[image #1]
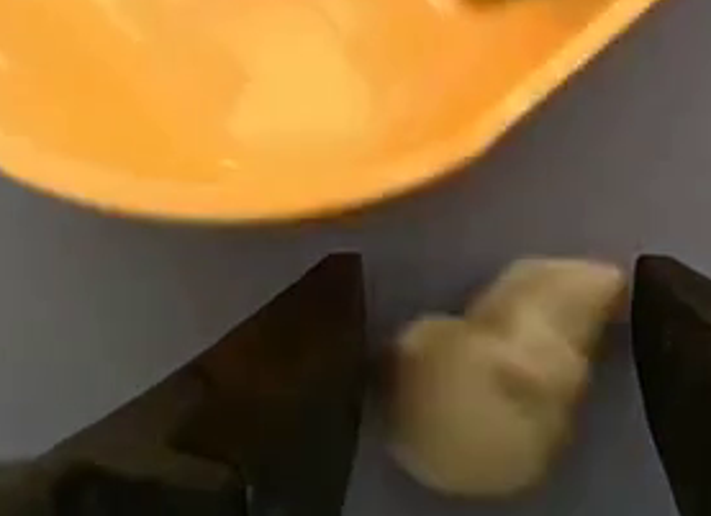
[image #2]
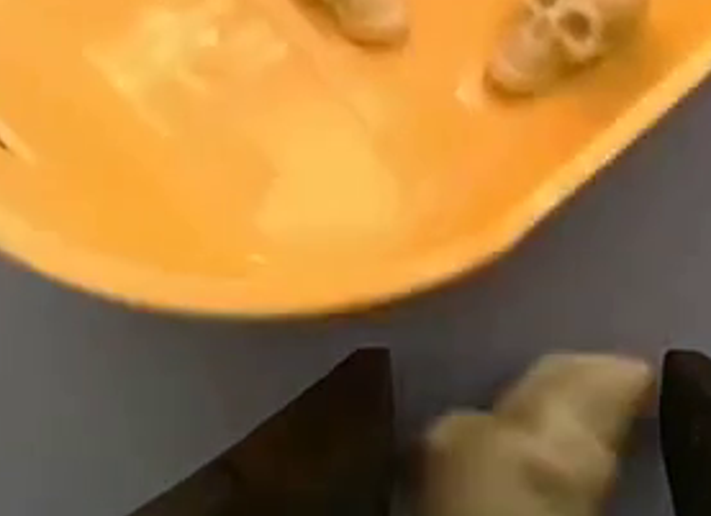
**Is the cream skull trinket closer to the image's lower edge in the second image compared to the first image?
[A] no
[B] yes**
B

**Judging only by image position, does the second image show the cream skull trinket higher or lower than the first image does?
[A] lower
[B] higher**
A

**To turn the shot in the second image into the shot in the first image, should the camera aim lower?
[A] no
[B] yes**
B

